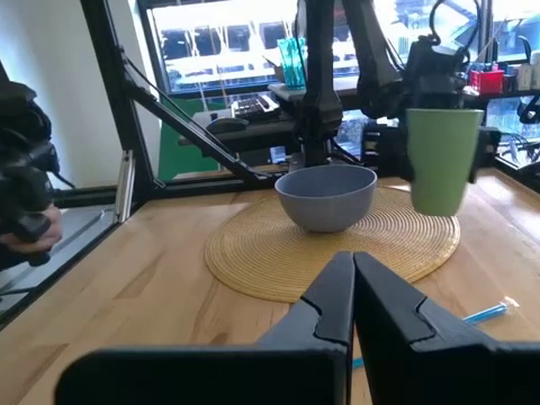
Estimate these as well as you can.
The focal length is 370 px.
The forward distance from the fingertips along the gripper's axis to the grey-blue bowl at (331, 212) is 34 centimeters.
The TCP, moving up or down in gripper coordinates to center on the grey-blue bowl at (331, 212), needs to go 12 centimeters down.
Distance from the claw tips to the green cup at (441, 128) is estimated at 32 centimeters.
